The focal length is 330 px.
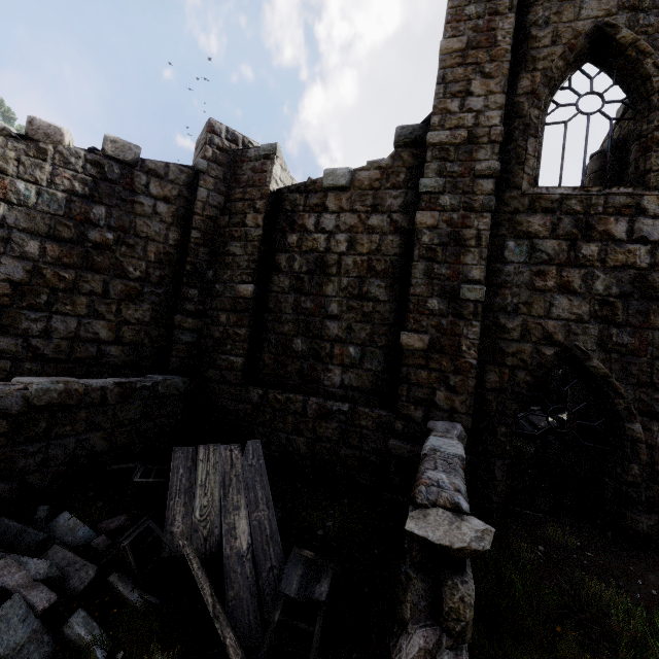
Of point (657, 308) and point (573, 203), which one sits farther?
point (573, 203)

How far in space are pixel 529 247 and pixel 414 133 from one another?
3318 mm

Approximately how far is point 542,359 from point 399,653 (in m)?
4.99

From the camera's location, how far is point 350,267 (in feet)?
23.1

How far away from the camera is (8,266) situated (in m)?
6.07

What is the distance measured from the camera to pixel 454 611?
7.30ft

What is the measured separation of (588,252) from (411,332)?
3293 mm

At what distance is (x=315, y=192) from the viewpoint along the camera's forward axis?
297 inches

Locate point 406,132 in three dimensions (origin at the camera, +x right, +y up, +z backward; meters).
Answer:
(1.61, 4.14, -6.93)

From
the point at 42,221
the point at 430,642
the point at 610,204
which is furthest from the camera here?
the point at 42,221

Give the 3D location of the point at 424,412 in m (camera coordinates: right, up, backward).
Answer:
(1.72, -1.50, -5.96)

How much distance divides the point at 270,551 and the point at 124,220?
6.94 meters

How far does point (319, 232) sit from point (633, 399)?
6.41 metres

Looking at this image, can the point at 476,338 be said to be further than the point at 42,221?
No

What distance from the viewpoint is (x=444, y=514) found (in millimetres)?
2418

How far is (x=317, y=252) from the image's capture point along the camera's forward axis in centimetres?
733

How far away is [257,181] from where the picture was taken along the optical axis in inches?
305

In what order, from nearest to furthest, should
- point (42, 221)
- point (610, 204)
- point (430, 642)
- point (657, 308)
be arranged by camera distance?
point (430, 642)
point (657, 308)
point (610, 204)
point (42, 221)

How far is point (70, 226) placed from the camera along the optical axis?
656cm

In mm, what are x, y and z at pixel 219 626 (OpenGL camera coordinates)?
(-1009, -2735, -3033)

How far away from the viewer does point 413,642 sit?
227 cm

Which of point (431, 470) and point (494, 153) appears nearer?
point (431, 470)

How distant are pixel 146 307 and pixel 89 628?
5680 millimetres
